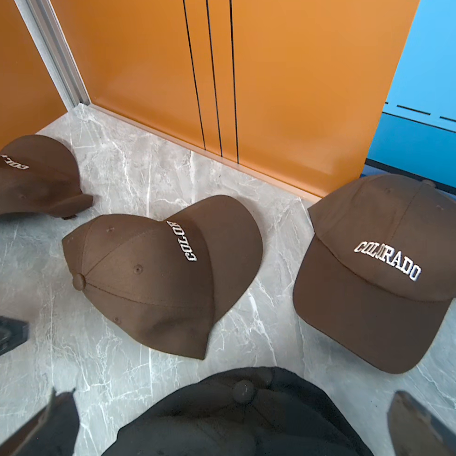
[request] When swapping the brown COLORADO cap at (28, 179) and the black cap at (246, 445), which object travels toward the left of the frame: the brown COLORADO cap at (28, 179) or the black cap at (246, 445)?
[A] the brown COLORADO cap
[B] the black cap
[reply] [B]
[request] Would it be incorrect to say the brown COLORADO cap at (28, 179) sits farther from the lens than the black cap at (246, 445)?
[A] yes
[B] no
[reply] [B]
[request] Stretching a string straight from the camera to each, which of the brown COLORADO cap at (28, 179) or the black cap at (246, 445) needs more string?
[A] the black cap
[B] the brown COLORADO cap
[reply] [B]
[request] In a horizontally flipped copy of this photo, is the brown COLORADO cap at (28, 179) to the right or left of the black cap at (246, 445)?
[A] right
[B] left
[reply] [A]
